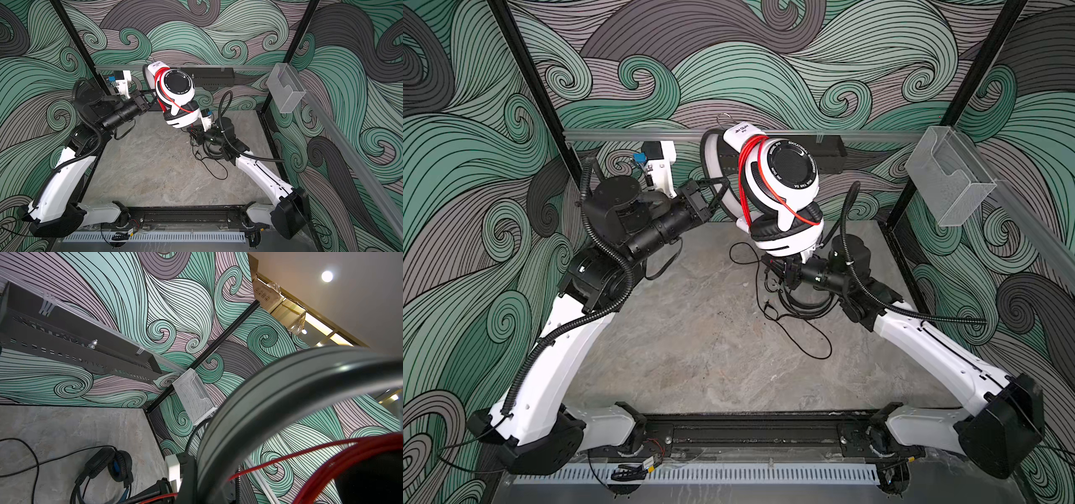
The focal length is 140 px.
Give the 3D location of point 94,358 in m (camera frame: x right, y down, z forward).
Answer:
(-0.272, -0.057, 0.369)

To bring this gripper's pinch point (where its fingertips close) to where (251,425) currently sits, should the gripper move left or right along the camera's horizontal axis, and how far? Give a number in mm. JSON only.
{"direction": "right", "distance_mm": 22}

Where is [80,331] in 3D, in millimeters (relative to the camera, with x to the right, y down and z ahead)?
(-347, -139, 417)

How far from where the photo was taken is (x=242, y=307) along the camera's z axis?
780mm

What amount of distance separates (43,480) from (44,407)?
25.3cm

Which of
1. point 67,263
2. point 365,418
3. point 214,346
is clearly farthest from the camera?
point 214,346

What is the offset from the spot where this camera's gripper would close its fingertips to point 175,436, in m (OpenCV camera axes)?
(-0.149, 0.274, 0.814)

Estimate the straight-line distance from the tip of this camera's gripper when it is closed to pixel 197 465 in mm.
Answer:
16

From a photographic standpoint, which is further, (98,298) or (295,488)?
(295,488)

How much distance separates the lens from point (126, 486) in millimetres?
541

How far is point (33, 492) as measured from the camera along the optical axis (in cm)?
39.4

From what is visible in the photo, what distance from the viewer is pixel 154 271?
443 millimetres

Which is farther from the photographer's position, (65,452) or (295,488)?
(295,488)

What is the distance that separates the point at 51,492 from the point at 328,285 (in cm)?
260.8

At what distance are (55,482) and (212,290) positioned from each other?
0.846m

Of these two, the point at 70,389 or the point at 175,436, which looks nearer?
the point at 70,389

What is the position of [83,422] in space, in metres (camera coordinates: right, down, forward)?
(-0.501, 0.167, 0.615)

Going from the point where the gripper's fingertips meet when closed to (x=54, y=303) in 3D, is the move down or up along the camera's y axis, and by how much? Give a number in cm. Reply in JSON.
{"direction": "up", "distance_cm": 23.0}

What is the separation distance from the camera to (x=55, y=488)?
0.430 m

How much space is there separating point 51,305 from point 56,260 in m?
0.095

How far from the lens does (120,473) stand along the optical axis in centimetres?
53.8

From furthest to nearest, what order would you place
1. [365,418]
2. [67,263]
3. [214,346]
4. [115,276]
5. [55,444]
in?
[214,346], [365,418], [55,444], [115,276], [67,263]

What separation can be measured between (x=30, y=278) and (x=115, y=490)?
66.0 cm

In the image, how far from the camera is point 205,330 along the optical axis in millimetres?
754

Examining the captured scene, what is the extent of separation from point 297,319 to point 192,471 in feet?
7.045

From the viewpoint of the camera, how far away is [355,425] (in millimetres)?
548

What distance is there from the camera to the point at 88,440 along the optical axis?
58.5cm
